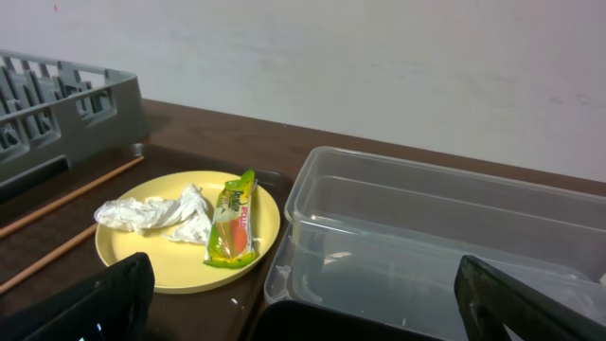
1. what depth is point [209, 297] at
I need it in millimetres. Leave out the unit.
269
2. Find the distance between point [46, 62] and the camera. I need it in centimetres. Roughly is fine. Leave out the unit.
53
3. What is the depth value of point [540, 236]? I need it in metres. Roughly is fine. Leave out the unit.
0.31
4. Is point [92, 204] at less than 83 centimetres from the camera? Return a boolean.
true
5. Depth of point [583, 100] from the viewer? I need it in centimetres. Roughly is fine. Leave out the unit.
50
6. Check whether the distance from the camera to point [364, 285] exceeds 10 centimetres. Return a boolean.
true
